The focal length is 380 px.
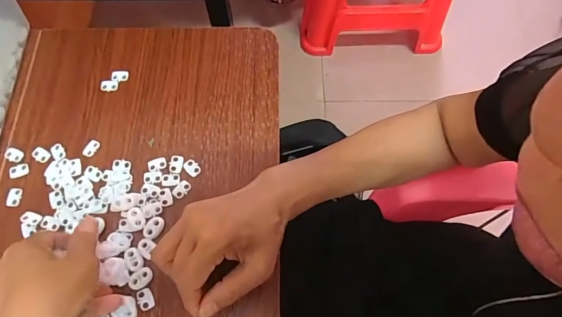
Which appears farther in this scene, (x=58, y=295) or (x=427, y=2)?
(x=427, y=2)

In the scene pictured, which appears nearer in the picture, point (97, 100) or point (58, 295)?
point (58, 295)

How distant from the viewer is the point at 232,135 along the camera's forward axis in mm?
402

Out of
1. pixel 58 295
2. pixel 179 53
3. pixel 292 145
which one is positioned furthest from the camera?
pixel 292 145

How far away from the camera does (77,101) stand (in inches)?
16.48

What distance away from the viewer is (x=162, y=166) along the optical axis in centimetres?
38.7

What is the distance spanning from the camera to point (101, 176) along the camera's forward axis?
0.383 meters

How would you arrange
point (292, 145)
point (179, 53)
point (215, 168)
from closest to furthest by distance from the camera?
point (215, 168), point (179, 53), point (292, 145)

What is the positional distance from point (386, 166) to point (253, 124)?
0.147 metres

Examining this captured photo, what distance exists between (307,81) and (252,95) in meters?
0.640

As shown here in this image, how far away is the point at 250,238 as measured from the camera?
301mm

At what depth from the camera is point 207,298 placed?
296mm

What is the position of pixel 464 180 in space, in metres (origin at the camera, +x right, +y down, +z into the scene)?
(0.198, 0.024, 0.407)

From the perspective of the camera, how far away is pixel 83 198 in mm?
374

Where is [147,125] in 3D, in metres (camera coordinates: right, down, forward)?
(-0.145, -0.035, 0.408)

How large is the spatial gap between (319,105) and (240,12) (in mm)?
375

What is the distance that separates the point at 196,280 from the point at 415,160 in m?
0.242

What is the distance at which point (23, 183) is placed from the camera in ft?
1.262

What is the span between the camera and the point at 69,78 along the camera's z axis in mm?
429

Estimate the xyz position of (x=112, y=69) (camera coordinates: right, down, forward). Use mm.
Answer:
(-192, -101, 431)

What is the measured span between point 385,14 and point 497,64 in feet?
2.606

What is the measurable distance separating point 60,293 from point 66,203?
0.540 ft
